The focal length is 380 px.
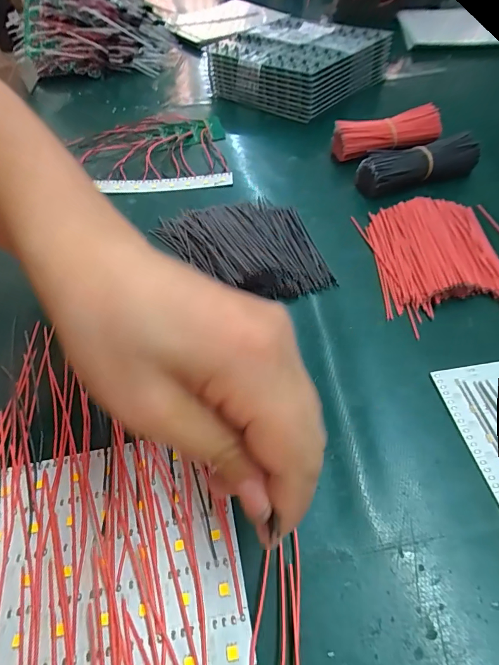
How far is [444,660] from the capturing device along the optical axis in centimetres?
16.5

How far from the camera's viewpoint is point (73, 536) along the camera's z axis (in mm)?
205

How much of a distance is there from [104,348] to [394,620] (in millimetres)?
178

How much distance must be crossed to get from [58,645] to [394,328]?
0.872 feet

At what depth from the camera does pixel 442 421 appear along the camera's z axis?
0.233m

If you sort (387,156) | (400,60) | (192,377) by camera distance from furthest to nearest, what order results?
(400,60) > (387,156) > (192,377)

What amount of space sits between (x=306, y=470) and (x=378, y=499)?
0.107 metres

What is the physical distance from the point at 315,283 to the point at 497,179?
76.1 cm

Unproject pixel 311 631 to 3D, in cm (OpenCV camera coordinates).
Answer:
(2.8, 13.7, 17.4)

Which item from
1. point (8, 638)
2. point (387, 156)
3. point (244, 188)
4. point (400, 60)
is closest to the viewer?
point (8, 638)

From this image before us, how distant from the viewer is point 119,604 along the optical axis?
0.184m

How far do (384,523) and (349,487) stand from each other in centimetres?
2.4

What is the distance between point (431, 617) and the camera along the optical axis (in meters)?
0.175

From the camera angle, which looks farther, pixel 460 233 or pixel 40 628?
pixel 460 233

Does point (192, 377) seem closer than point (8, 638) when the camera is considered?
Yes

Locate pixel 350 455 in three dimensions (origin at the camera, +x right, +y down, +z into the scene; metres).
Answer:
(0.059, 0.072, 0.223)

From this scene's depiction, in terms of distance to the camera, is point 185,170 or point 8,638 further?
point 185,170

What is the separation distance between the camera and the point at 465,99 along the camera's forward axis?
2.173ft

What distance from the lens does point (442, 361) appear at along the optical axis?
25.7cm

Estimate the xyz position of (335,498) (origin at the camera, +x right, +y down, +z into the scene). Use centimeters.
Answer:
(4.7, 9.2, 21.0)

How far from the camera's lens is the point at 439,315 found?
28.8cm

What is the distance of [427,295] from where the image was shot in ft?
0.941

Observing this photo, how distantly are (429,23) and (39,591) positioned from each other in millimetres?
1082
